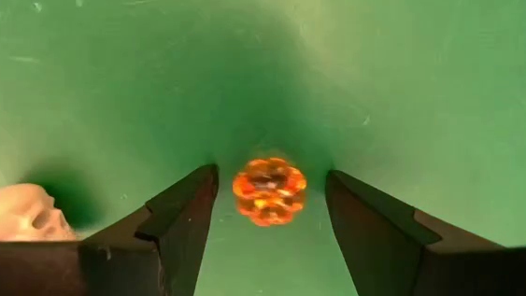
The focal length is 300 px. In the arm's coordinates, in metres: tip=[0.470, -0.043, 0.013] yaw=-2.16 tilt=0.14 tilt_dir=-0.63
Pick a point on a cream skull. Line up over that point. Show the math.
Cream skull: at (13, 213)
Spot straight below the gripper: (272, 182)
Gap right in the image: about -0.081 m
Gap up in the image: about -0.003 m
Image right, in the arm's axes = (cos(yaw), sin(yaw)) = (cos(-2.16), sin(-2.16)) = (-0.556, -0.831)
Image up, in the arm's axes = (-sin(yaw), cos(yaw)) = (0.831, -0.556)
Move = gap right * image right + gap up * image up = -0.081 * (-0.556, -0.831) + (-0.003) * (0.831, -0.556) = (0.043, 0.069) m
Goal = tip + move = (0.470, -0.043) + (0.043, 0.069) = (0.513, 0.026) m
Distance to move = sqrt(0.043^2 + 0.069^2) = 0.081 m
Lined up before moving (within 0.02 m)? 0.081 >= 0.02, so no
